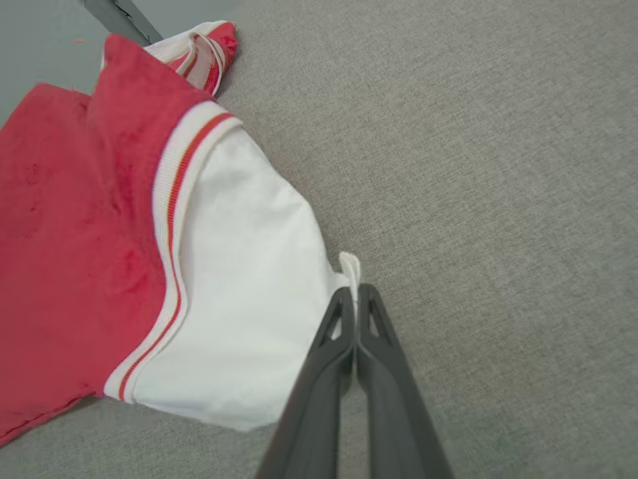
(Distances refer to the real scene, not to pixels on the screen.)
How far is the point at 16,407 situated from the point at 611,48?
366 mm

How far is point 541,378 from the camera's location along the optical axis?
0.108 meters

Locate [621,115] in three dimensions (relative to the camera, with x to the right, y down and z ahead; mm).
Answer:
(132, -55, 133)

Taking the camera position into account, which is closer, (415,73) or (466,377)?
(466,377)

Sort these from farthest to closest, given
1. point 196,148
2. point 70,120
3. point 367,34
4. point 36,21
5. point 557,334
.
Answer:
point 36,21 > point 70,120 > point 367,34 > point 196,148 > point 557,334

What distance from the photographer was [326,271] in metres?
0.130

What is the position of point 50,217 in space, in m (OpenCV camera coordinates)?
(-0.189, -0.015, 0.246)

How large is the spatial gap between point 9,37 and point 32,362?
2.090 feet

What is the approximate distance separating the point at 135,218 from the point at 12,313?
0.130 metres

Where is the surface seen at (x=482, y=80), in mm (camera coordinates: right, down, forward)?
(85, -83, 169)

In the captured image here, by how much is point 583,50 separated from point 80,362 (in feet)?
1.001

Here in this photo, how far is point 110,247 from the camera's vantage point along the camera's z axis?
0.692ft

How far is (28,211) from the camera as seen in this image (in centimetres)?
25.5

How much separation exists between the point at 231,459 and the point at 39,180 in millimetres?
249

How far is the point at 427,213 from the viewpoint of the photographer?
0.149m

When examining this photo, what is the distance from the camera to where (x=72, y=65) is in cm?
62.6

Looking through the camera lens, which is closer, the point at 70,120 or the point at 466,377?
the point at 466,377

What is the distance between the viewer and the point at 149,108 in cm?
16.9

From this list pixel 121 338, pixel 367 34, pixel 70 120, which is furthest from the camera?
pixel 70 120

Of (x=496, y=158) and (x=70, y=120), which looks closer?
(x=496, y=158)

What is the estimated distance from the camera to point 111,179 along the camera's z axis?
19.9cm

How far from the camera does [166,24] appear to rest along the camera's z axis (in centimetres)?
61.4

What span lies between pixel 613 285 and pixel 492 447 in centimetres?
7.6
